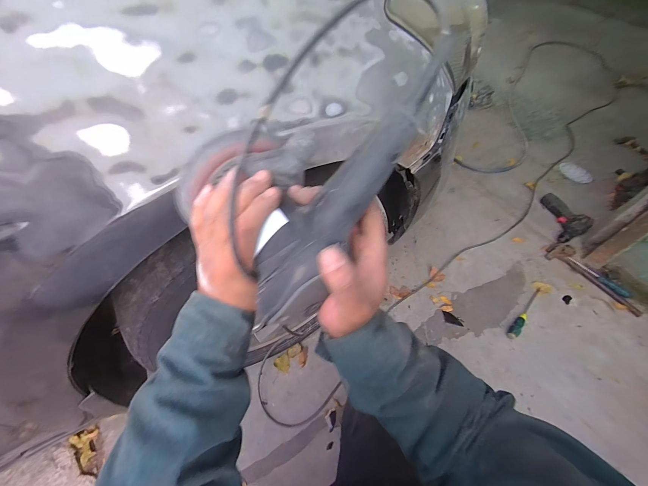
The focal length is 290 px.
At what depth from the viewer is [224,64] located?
0.287 meters

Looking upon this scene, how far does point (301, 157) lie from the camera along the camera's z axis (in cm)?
30.0

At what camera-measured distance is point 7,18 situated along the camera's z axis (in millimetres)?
219

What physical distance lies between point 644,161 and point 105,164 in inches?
77.16

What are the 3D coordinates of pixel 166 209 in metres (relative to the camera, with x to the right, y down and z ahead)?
(-0.168, -0.036, 0.306)

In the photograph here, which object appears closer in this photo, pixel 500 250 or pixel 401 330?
pixel 401 330

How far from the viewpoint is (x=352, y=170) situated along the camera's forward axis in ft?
0.797

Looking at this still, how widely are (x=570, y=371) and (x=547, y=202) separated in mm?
705

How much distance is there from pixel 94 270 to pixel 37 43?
20.7 cm

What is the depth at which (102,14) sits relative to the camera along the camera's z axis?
9.70 inches

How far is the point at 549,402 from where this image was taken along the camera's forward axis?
31.89 inches

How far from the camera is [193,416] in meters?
0.252

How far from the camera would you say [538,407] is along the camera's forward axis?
798 millimetres

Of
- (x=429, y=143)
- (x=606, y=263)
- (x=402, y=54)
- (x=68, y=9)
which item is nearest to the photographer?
(x=68, y=9)

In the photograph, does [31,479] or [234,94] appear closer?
[234,94]

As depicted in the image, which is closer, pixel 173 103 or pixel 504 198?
pixel 173 103

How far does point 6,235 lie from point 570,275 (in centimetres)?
142.4

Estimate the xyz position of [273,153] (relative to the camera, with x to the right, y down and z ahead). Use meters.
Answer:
(-0.052, -0.091, 0.293)

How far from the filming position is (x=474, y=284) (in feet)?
3.368

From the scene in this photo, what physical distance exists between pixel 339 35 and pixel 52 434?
0.844 m

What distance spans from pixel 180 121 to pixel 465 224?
1.129m

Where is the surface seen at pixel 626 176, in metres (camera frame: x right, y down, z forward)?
(1.368, -0.299, 1.292)

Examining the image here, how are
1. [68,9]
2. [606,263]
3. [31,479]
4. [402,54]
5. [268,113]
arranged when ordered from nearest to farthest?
[268,113] → [68,9] → [402,54] → [31,479] → [606,263]
